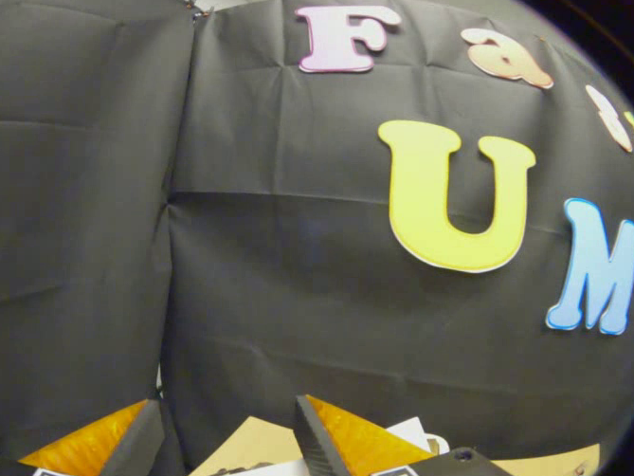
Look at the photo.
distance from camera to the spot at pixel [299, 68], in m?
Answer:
Depth: 0.699 m.
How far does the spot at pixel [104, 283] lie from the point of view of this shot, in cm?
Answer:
Approximately 54.6 cm.
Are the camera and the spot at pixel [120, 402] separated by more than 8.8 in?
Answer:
Yes.
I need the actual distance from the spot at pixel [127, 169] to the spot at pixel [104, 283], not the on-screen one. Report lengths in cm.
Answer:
~31.7 cm
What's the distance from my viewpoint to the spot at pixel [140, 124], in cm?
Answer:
That's 62.5 cm.
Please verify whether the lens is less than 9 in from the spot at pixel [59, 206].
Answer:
No.
